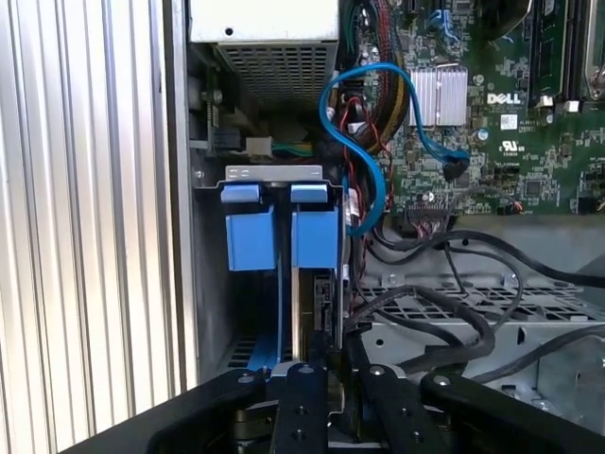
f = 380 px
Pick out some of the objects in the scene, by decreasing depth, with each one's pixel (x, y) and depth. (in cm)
1. corrugated metal panel: [88, 342], 34.2 cm
2. black cable: [378, 230], 30.8 cm
3. black cable: [483, 189], 30.2 cm
4. green motherboard: [552, 161], 29.8 cm
5. silver heatsink: [441, 92], 28.8 cm
6. black cable: [514, 305], 24.8 cm
7. black cable: [446, 336], 22.4 cm
8. black cable: [485, 344], 21.9 cm
9. black cable: [555, 344], 21.4 cm

